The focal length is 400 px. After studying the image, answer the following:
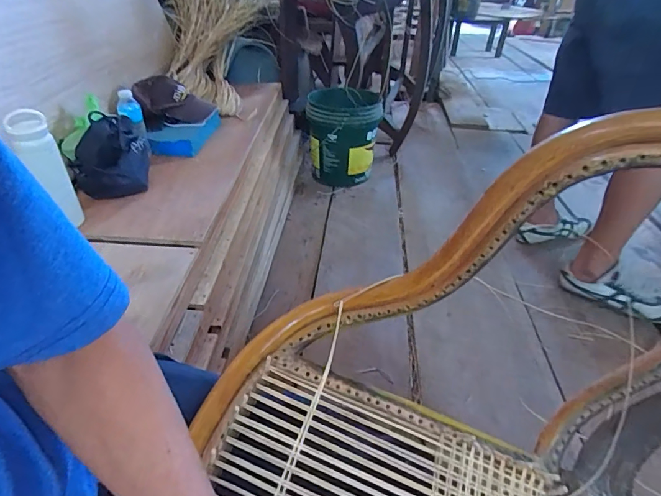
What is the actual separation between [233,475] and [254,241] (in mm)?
714

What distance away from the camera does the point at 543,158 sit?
35.2cm

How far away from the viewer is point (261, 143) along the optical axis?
129.0 cm

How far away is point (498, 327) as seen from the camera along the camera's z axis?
106.5 centimetres

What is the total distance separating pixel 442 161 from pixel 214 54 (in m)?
1.08

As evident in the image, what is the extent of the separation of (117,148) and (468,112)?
2291 millimetres

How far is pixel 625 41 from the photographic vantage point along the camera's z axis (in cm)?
104.0

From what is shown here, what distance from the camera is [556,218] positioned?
1.36m

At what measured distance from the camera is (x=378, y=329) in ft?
3.22

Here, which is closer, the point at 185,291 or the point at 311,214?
the point at 185,291

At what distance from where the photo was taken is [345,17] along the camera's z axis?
4.853ft

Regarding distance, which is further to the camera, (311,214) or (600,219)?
(311,214)

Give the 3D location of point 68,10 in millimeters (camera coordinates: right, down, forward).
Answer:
(-749, -677, 1085)

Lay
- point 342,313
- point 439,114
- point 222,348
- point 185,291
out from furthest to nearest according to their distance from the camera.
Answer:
point 439,114
point 222,348
point 185,291
point 342,313

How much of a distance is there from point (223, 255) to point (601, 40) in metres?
1.16

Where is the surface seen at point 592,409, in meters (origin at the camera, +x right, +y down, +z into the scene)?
(0.303, 0.186, 0.486)

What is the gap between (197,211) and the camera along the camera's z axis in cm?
90.0

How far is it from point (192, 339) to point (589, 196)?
1548 millimetres

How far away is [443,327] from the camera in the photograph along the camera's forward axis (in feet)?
3.45

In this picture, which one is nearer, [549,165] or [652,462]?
[549,165]

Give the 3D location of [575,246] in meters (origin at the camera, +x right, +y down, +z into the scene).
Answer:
(0.794, -0.008, 1.332)

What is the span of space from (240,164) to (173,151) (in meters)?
0.20

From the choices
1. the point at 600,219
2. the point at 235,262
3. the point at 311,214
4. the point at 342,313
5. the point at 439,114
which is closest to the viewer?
the point at 342,313
